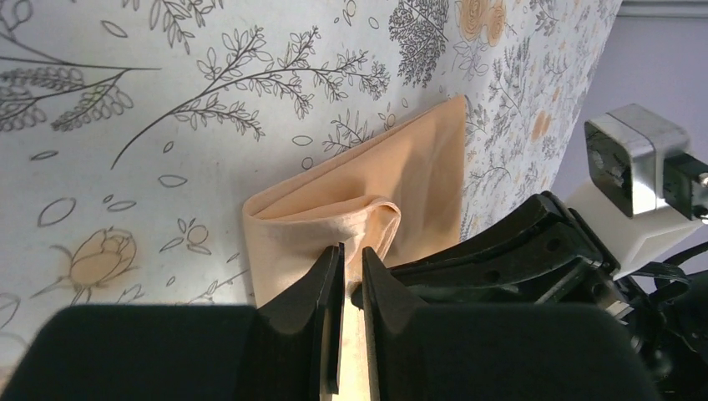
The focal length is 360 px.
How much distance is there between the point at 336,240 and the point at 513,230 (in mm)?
105

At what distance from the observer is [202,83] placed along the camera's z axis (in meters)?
0.11

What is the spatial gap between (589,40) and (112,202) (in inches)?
23.30

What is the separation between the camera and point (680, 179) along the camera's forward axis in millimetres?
146

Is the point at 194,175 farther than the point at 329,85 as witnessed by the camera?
No

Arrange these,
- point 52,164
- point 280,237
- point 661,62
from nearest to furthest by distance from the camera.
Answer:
point 52,164 → point 280,237 → point 661,62

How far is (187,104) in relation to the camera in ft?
0.36

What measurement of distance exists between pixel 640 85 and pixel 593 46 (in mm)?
164

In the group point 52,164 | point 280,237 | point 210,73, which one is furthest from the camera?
point 280,237

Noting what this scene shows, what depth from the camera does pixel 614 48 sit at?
0.62m

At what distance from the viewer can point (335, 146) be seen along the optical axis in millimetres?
170

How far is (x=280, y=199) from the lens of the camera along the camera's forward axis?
0.484 feet

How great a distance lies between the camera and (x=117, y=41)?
9.2cm

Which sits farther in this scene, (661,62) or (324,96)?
(661,62)

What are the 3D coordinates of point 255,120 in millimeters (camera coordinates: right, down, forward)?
(-37, -31, 132)

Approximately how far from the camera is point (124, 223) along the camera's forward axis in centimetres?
10.9

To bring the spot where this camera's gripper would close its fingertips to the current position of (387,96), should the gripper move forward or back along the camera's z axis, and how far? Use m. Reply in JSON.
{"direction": "forward", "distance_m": 0.038}

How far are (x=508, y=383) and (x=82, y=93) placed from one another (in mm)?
111

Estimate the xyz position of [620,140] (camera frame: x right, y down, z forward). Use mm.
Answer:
(117, -28, 157)

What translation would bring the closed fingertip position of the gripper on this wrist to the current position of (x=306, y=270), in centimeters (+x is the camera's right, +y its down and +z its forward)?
(-1.9, 1.0, 0.5)

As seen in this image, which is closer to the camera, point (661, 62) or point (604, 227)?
point (604, 227)

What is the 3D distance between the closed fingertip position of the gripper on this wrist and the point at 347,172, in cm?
4.0

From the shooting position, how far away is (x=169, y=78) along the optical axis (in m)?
0.10

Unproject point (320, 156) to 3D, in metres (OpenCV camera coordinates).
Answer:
(-0.016, -0.022, 0.165)

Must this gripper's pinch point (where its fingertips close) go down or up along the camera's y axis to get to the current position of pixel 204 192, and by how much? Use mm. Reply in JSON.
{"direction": "up", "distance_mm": 23}

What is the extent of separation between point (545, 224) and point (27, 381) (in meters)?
0.20

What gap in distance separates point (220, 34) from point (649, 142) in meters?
0.17
